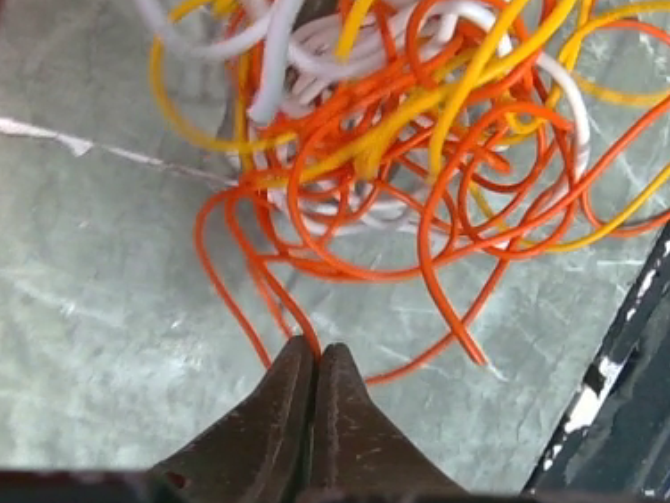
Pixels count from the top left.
Taking 40 centimeters as the threshold, is pixel (359, 307) beyond it from the camera?

No.

Is pixel (237, 204) at less than 30 centimeters from the camera?

Yes.

Of pixel (357, 272) and pixel (555, 74), which sits deeper in the scene?

pixel (357, 272)

Has pixel (81, 49) got more than 20 centimeters of space between it and the camera?

No.

How much more distant than pixel (325, 275) is pixel (501, 389), in centimetres? Just the number.

4.6

Please compute the straight-line distance between pixel (81, 49) and pixel (325, 275). I need it in centimetres. Just the number.

7.7

